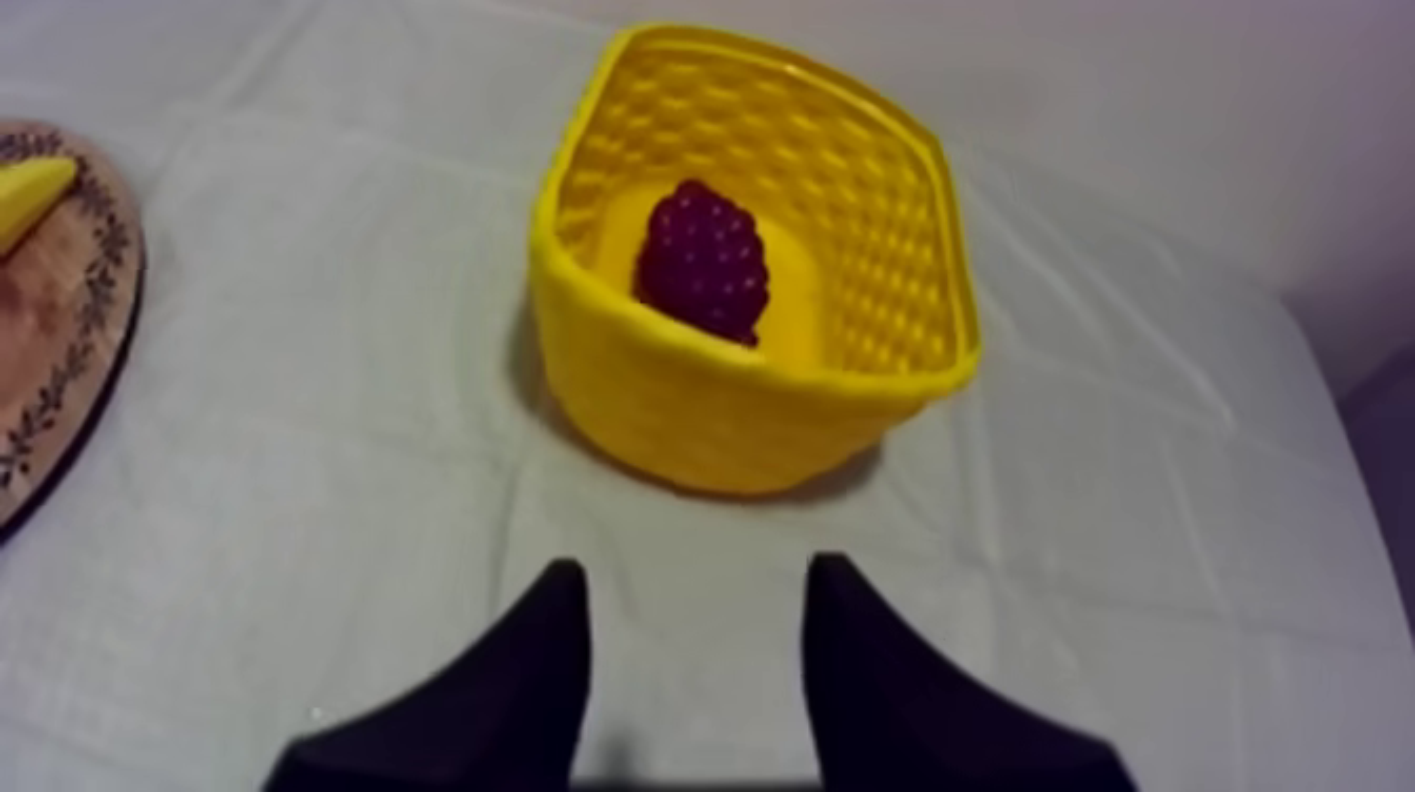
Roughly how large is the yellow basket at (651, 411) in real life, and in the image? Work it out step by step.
True size ≈ 17.1 cm
Edge pixels: (541, 187), (973, 372)
Size in pixels = √((973 - 541)² + (372 - 187)²) = 470 px
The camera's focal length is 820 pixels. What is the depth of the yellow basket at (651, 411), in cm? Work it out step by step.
Depth = focal length · true size / size in pixels = 820 · 17.1 / 470 = 29.8 cm
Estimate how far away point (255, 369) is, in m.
0.311
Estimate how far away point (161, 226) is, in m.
0.330
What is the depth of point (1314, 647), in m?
0.441
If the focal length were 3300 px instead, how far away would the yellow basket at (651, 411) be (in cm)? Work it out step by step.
Depth = focal length · true size / size in pixels = 3300 · 17.1 / 470 = 120.1 cm
